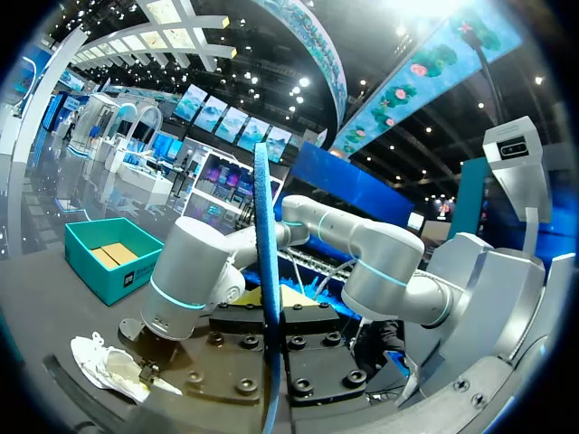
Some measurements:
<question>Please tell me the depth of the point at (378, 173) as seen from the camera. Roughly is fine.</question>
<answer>6.9 meters</answer>
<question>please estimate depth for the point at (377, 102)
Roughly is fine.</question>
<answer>3.8 meters</answer>
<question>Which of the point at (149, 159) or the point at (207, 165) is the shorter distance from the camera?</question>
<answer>The point at (149, 159)</answer>
